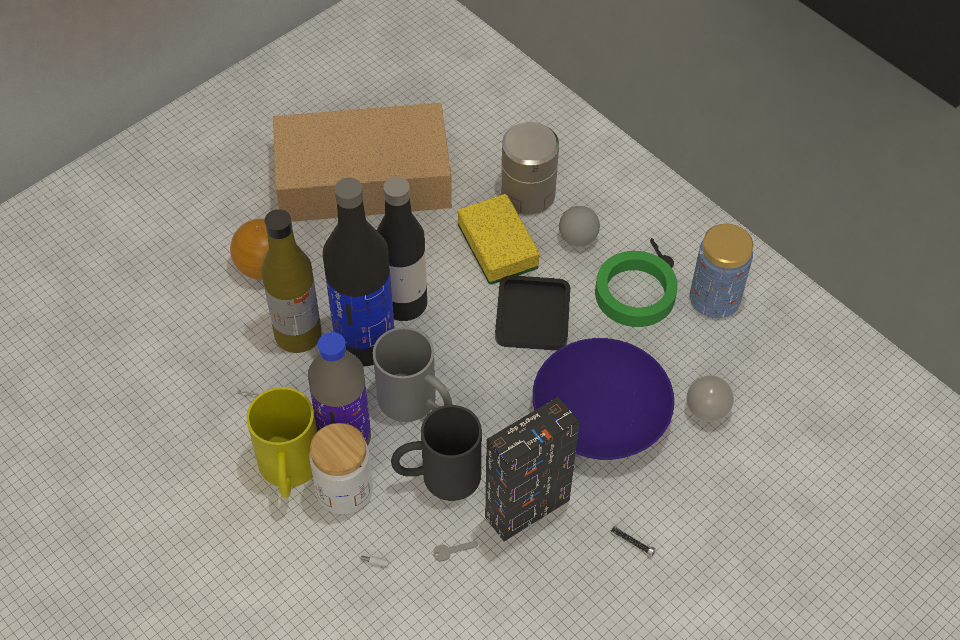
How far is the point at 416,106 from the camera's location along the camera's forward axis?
1938 millimetres

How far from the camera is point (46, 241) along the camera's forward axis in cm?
189.2

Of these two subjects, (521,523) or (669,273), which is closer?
(521,523)

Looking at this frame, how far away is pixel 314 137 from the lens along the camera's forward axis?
6.251 ft

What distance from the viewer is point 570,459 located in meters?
1.589

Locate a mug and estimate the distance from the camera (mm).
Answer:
(282, 424), 1708 mm

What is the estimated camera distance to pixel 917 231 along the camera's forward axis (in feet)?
9.109

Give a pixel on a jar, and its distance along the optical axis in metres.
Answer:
(721, 271), 1.742 metres

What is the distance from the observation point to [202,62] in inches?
79.73

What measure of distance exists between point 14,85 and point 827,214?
5.284 ft

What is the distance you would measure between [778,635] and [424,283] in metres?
0.597

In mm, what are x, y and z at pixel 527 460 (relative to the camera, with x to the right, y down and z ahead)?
(50, 149, 1520)

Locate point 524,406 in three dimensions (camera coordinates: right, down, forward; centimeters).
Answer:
(5.4, 10.6, 175.2)

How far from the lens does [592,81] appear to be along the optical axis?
117.96 inches

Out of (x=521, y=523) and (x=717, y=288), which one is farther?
(x=717, y=288)

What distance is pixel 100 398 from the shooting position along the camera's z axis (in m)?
1.755

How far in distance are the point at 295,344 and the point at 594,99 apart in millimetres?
1367

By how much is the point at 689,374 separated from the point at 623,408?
10.0 centimetres
